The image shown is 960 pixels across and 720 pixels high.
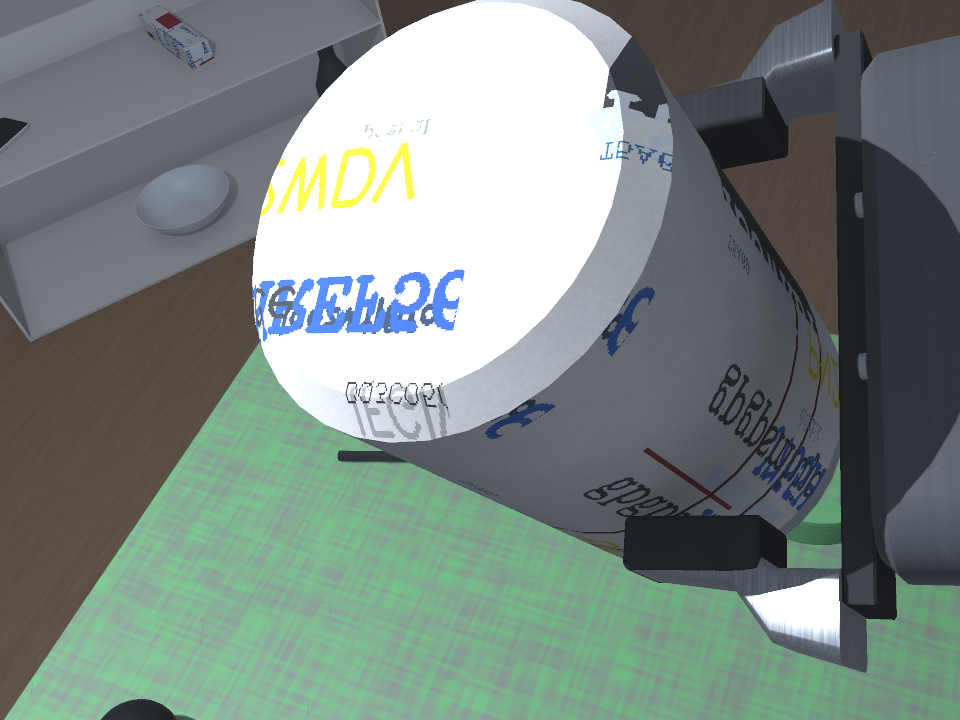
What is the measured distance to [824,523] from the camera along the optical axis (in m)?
0.578

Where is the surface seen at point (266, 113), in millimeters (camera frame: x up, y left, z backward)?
(528, 457, -2202)

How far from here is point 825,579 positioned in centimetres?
18.5

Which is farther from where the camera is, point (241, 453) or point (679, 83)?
point (679, 83)

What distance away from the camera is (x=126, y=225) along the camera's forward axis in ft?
6.826

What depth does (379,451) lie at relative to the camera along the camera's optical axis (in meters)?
0.680

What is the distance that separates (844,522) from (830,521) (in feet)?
1.365

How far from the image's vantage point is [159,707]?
21.89 inches

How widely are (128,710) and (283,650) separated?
93mm

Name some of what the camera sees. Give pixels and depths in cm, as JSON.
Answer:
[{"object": "jar", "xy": [541, 282], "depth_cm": 16.1}]

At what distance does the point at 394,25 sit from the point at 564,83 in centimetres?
237.9

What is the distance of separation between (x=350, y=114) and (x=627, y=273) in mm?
70

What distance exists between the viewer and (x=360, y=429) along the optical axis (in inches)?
6.93

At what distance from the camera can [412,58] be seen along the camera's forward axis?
19.4cm

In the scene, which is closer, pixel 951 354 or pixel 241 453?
pixel 951 354

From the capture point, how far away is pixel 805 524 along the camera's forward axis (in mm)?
582

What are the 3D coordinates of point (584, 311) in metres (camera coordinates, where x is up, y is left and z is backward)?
(0.007, -0.016, -0.159)

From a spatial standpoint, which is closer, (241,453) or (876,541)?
(876,541)
